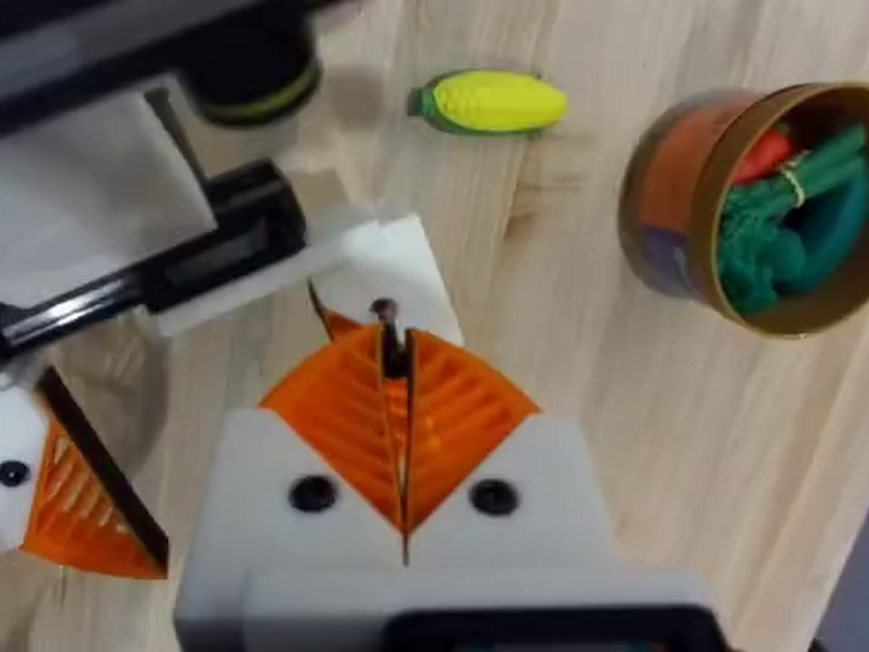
Next: overall length of the yellow-green vegetable. I need it in centimetres. Leave out the unit.
=> 8.9
Is the yellow-green vegetable's width under 2.4 centimetres?
=> no
Give the 3D distance separating the orange bucket at x=668, y=200 and the thin black screw at x=386, y=325. I need it in centimetres. Leave out the unit.
=> 25.5
Tell me the distance between the camera and the orange bucket. I need it in centimetres. Leave out the unit.
=> 37.7
